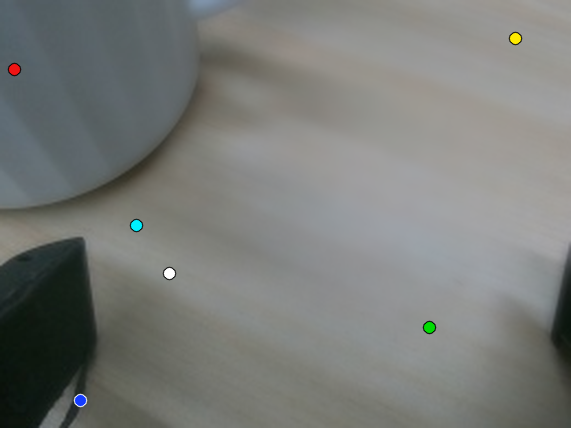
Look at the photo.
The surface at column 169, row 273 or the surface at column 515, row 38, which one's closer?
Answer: the surface at column 169, row 273
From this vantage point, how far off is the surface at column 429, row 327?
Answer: about 9.6 cm
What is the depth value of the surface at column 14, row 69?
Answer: about 7.1 cm
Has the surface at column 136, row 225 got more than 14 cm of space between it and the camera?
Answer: no
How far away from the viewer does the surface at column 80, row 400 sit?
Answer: about 8.7 cm
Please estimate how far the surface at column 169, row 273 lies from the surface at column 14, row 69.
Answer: about 4.8 cm
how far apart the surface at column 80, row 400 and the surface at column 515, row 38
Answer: about 14.1 cm
